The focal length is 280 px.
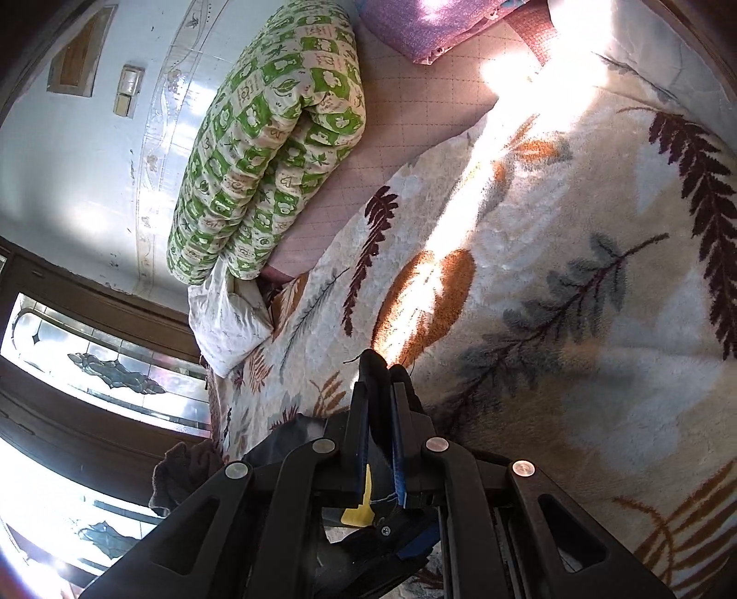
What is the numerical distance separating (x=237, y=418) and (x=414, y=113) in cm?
79.2

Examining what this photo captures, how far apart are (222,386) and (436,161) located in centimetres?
91.0

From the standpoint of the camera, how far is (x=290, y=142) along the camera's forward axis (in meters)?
0.300

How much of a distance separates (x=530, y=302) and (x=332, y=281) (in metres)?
0.338

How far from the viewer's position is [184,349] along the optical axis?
1174 mm

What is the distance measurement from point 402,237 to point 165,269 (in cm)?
123.8

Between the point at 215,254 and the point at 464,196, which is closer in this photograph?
the point at 464,196

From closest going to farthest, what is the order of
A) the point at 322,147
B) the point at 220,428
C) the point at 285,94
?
the point at 285,94 < the point at 322,147 < the point at 220,428

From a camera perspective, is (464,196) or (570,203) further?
(464,196)

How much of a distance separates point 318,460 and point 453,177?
0.317 meters

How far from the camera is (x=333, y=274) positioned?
0.465m

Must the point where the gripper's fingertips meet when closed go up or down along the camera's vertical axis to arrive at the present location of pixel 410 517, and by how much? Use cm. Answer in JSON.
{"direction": "down", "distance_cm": 6.3}

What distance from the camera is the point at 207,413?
1.152 m

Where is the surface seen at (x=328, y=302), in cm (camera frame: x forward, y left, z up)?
(44.8, 7.6, 2.3)

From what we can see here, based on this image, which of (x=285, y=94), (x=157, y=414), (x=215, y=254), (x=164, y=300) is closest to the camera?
(x=285, y=94)

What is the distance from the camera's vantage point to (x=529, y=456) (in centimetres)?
14.6

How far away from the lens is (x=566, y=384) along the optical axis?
14.2 centimetres

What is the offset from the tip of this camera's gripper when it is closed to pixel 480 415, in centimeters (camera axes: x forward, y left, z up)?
(5.8, -7.5, -3.5)

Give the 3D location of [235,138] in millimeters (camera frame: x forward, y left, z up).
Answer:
(237, 155, 196)

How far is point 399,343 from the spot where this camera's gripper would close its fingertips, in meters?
0.156

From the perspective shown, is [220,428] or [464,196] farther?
[220,428]

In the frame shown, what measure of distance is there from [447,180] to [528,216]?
0.441 feet

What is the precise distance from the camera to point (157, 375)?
3.403ft

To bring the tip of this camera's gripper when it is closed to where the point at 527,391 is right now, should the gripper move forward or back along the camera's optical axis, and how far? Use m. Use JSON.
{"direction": "forward", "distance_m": 0.035}

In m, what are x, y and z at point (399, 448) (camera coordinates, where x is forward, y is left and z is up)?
(0.077, -0.007, -0.039)

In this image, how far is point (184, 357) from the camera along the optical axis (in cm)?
116.3

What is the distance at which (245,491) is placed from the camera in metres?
0.057
